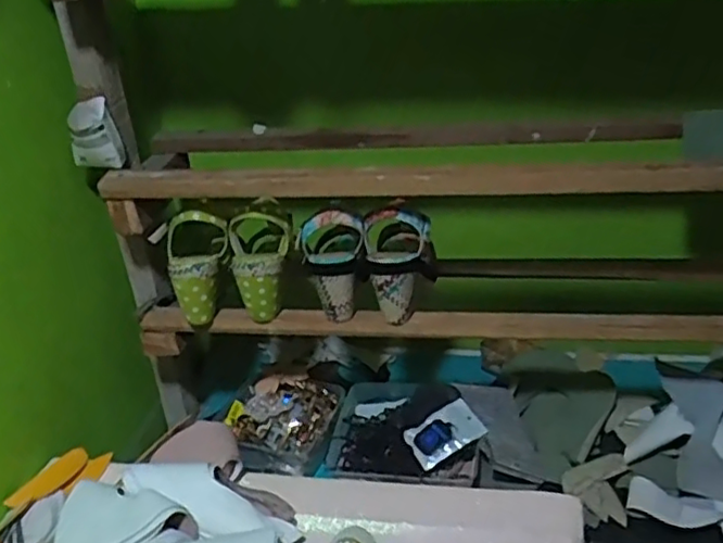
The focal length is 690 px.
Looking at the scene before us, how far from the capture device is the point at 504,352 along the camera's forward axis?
1112 mm

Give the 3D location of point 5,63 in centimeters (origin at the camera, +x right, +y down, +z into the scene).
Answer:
(-37.2, -21.8, 71.8)

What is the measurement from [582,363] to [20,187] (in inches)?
34.01

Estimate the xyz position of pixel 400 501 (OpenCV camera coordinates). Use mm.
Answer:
(42, 249, 744)

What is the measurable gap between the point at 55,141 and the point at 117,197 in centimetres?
9.7

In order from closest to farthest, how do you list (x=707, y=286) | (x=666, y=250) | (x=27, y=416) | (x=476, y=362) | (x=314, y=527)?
1. (x=314, y=527)
2. (x=27, y=416)
3. (x=707, y=286)
4. (x=666, y=250)
5. (x=476, y=362)

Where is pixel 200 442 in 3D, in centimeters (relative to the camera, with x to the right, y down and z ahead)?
(-17.9, 19.0, 76.3)

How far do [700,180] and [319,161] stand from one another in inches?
17.41

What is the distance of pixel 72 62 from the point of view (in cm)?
78.8

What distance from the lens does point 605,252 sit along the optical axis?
3.370 ft

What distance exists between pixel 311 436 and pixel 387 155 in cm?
40.2

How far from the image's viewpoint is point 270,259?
2.727ft

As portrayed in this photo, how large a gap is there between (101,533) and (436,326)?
0.438 metres

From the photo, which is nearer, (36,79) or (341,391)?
(36,79)

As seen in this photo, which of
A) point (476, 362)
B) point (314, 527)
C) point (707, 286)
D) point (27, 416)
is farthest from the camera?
point (476, 362)

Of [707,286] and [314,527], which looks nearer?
[314,527]

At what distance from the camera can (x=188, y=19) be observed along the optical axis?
1055mm

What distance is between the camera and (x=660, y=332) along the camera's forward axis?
81.6 cm

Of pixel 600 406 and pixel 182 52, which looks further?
pixel 182 52

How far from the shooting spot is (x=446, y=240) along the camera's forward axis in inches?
44.12

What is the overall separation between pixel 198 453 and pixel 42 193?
0.347 m

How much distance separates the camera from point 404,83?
1.213m

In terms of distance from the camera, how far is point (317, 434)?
0.966 meters
